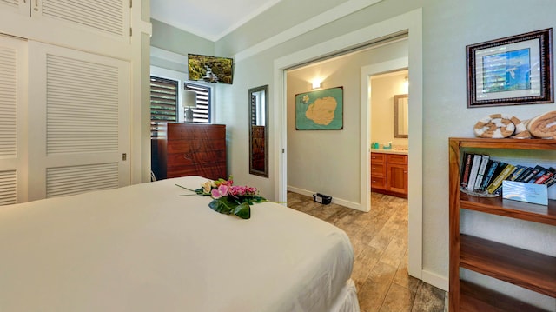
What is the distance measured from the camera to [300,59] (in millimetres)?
2465

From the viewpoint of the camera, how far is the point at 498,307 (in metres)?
1.30

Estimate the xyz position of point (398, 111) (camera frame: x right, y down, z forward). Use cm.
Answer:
(244, -90, 429)

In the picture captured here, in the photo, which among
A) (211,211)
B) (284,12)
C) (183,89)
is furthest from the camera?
(183,89)

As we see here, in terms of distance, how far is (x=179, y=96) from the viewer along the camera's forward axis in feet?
10.9

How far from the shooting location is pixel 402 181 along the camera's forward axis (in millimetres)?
3836

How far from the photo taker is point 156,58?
3.05 metres

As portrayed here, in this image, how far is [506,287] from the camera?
138 cm

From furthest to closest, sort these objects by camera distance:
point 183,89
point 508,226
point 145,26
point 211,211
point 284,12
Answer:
point 183,89 → point 284,12 → point 145,26 → point 508,226 → point 211,211

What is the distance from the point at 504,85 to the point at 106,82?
312cm

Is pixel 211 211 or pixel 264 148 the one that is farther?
pixel 264 148

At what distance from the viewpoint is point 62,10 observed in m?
1.80

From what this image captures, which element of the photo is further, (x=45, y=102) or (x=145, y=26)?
(x=145, y=26)

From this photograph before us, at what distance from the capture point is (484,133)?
1287 mm

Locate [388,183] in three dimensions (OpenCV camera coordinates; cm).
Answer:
(210, 53, 400)

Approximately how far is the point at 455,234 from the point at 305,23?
2393 millimetres

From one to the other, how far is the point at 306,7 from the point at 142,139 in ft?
7.65

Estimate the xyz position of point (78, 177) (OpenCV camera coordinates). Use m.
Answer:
(-1.82, 0.20, 1.93)

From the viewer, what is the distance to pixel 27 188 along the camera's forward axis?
170 cm

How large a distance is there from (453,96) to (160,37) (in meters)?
3.58

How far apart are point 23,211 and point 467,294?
2.67 meters

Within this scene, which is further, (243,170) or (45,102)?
(243,170)

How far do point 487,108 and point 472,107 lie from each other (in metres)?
0.08
